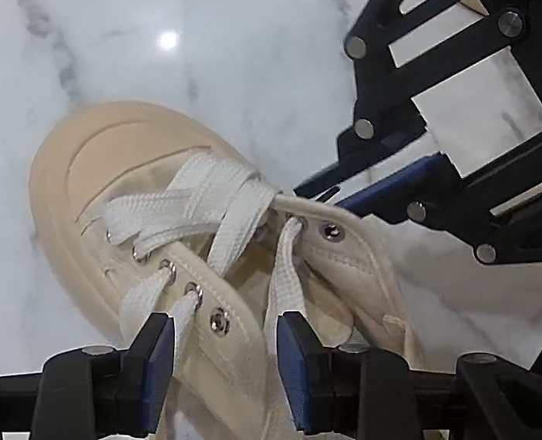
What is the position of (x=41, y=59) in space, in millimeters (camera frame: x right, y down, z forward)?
(-147, -102, 338)

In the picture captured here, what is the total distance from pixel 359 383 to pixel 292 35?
321mm

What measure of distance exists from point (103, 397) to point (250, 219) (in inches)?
4.46

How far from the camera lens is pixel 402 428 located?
85 millimetres

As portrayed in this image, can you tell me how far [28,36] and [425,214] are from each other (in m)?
0.289

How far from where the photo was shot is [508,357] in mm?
304

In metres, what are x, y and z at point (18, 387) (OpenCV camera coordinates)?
(-0.048, 0.033, 0.101)

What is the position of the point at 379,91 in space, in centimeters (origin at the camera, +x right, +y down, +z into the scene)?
(3.5, -4.1, 17.9)

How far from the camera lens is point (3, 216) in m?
0.286

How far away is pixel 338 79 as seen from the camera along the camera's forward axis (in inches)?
14.65

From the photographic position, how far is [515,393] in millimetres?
96

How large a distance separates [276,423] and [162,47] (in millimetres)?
262

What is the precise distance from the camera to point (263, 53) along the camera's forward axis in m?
0.371

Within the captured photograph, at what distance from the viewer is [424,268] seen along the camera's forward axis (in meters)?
0.320

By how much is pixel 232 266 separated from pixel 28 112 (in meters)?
0.191

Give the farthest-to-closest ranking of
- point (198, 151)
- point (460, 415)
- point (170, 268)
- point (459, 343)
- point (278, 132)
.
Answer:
point (278, 132)
point (459, 343)
point (198, 151)
point (170, 268)
point (460, 415)

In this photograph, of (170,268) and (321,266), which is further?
(321,266)

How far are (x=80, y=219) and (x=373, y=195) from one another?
12.0 cm

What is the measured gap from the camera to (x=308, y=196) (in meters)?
0.221

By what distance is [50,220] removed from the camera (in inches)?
9.40

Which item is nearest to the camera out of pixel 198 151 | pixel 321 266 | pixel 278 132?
pixel 321 266

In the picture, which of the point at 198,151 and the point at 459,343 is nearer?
the point at 198,151

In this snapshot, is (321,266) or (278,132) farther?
(278,132)
